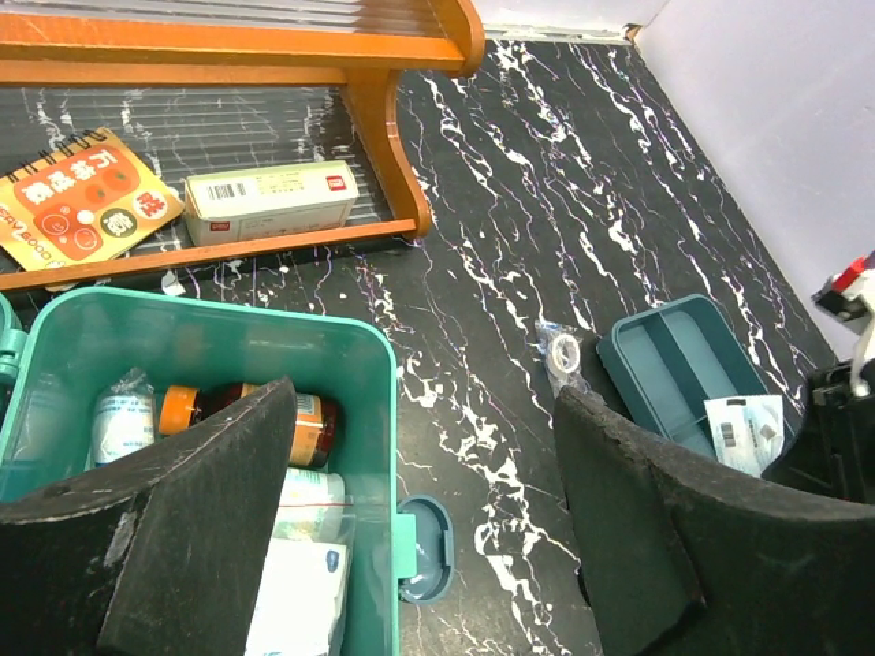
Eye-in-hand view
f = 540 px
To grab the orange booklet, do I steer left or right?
Confirmed: left.
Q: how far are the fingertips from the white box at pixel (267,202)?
roughly 25.7 centimetres
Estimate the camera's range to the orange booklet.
35.5 centimetres.
